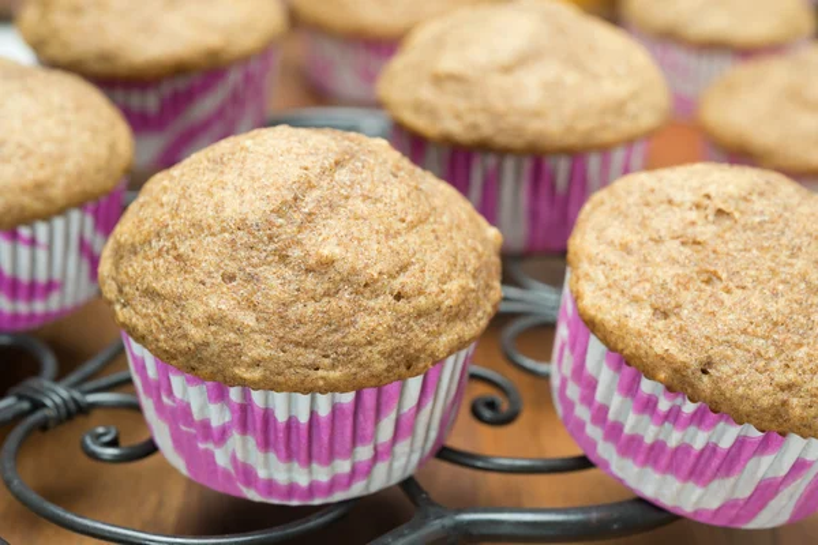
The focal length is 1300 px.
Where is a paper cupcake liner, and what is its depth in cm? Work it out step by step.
Pixel: (297, 431)
Opposite edges: (150, 428), (445, 433)
Size in pixels = √((445 − 150)² + (433 − 428)²) = 295 px
Actual size ≈ 5.7 cm
Distance = focal length × actual size ÷ size in pixels = 1300 × 5.7 ÷ 295 = 25.1 cm
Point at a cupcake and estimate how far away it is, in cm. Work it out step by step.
Pixel: (299, 312)
Opposite edges: (124, 329), (498, 293)
Size in pixels = √((498 − 124)² + (329 − 293)²) = 376 px
Actual size ≈ 7.1 cm
Distance = focal length × actual size ÷ size in pixels = 1300 × 7.1 ÷ 376 = 24.5 cm
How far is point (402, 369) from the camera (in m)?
0.244
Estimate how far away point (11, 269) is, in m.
0.294
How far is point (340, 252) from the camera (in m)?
0.243
